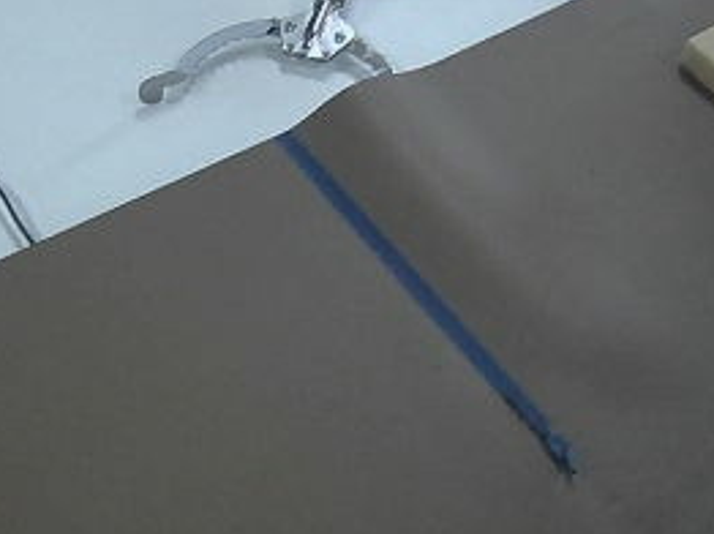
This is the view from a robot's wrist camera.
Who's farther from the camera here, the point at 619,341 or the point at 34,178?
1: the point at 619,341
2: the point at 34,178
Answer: 2: the point at 34,178
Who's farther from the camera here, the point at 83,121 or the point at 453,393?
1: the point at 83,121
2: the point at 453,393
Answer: 1: the point at 83,121
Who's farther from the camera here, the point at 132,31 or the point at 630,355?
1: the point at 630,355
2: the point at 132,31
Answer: 2: the point at 132,31
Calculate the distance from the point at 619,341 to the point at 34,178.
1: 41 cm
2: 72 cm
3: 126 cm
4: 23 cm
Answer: 1: 41 cm
